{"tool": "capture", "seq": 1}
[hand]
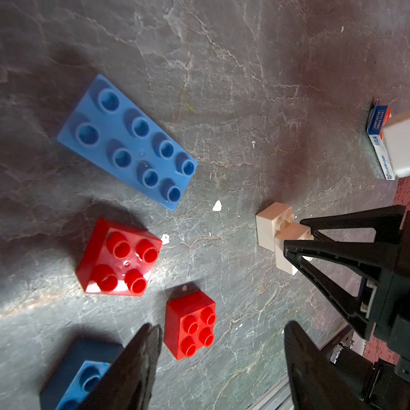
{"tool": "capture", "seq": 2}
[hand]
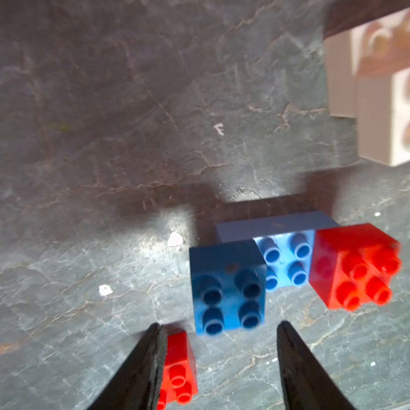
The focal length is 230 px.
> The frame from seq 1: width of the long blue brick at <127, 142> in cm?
~3.0 cm
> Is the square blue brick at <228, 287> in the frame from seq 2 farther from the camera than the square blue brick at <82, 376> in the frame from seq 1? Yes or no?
no
